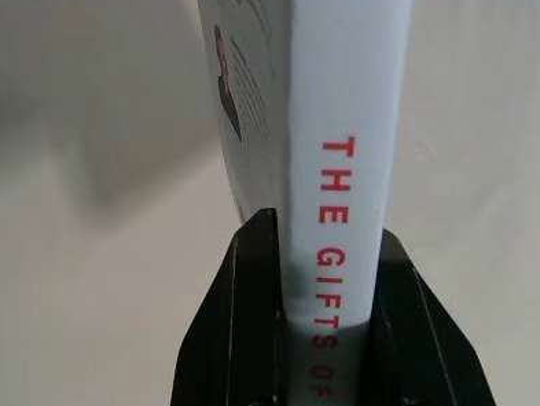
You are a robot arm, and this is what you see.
Question: camera to the white book @ (337, 37) distance pls
Options: 2.6 cm | 5.6 cm
Answer: 5.6 cm

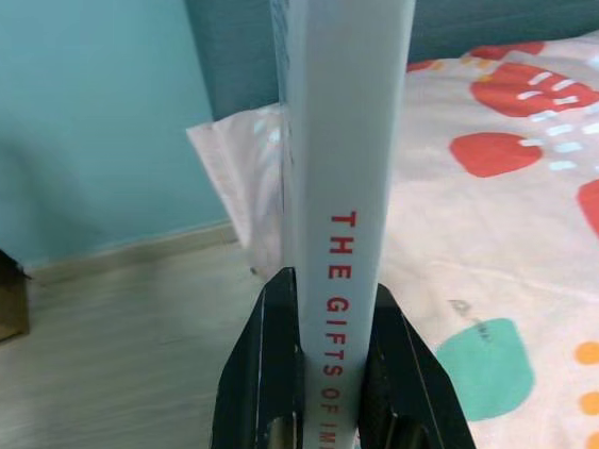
Question: camera to the white book @ (349, 136) distance pls
Options: 11.9 cm | 3.8 cm | 8.2 cm | 5.6 cm
Answer: 5.6 cm

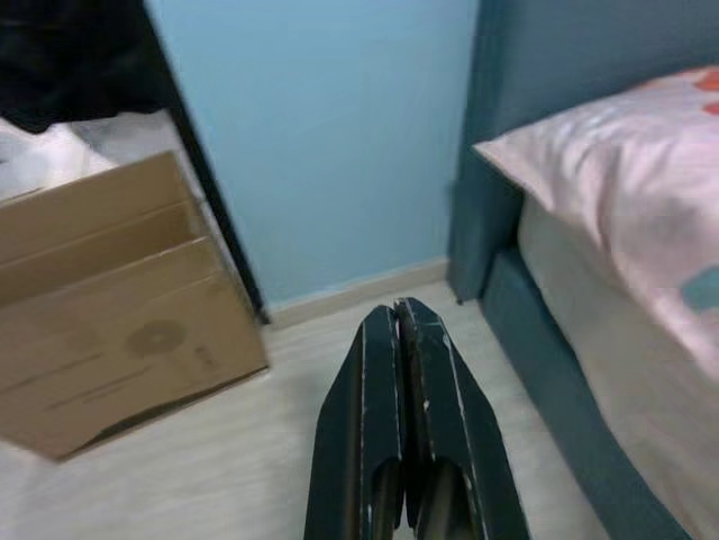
Question: camera to the spot at pixel (683, 181) distance pls
Options: 28.9 cm | 42.9 cm
Answer: 42.9 cm

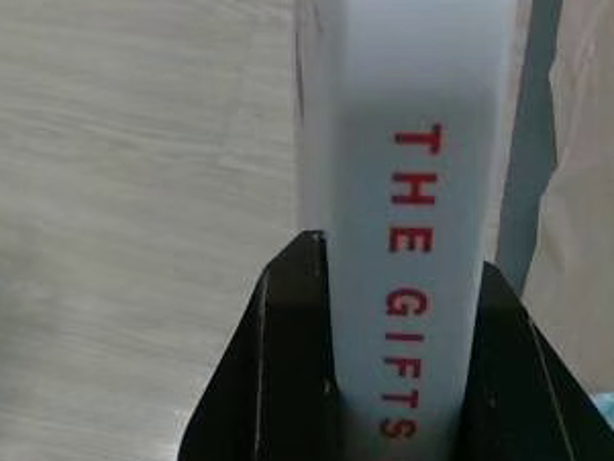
Question: camera to the spot at pixel (317, 453) distance pls
Options: 11.9 cm | 6.5 cm
Answer: 6.5 cm

